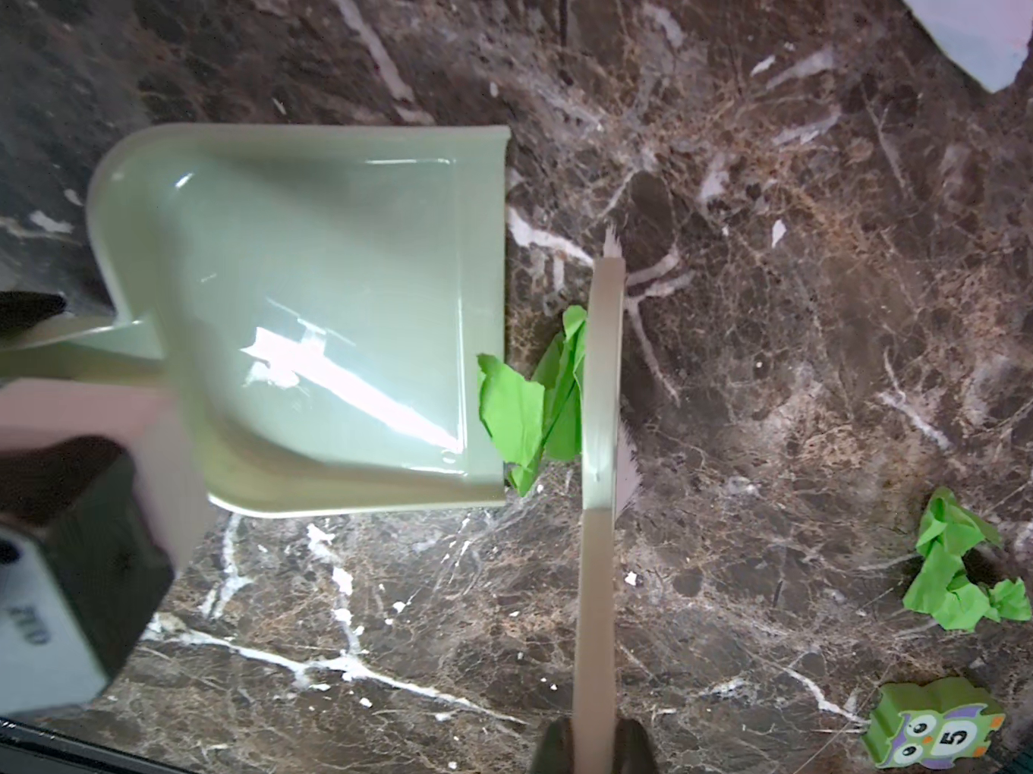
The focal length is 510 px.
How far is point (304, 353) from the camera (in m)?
0.194
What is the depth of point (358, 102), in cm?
16.5
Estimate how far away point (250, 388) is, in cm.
19.5
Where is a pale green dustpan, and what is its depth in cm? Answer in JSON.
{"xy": [301, 254], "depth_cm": 17.9}
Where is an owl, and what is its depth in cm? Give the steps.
Position in the image: (934, 722)
Edges: (929, 683), (938, 768)
Span in pixels = √((938 - 929)² + (768 - 683)²) = 85 px
Physical span ≈ 5.2 cm
Depth = focal length × physical span / span in pixels = 510 × 5.2 / 85 = 31.2 cm
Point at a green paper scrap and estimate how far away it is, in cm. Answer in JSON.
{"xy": [944, 596], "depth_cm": 25.5}
